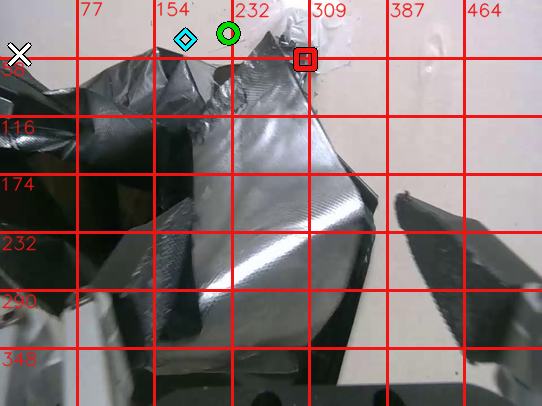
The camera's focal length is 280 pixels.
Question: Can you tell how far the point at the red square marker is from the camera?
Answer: 33.1 centimetres

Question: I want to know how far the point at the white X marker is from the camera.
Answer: 51.4 centimetres

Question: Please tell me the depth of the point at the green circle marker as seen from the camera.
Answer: 37.4 centimetres

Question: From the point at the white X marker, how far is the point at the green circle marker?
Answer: 44.2 centimetres

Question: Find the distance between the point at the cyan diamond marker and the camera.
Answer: 39.7 centimetres

